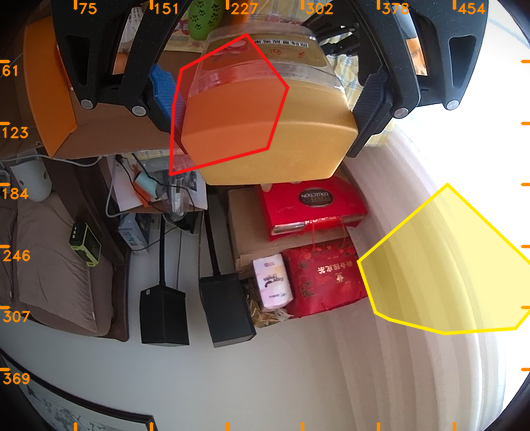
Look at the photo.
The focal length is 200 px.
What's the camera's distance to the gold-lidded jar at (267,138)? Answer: 8.7 cm.
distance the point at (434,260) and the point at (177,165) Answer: 70.1 cm.
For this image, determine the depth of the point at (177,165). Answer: 50.9 cm.
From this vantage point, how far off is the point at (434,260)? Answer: 35.6 cm.
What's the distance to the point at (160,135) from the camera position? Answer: 24.7 cm.
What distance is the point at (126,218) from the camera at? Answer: 66.8 cm.
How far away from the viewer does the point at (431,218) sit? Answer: 35.9 cm.
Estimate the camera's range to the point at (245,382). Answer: 63.1 cm.
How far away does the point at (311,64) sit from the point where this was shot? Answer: 8.5 cm.
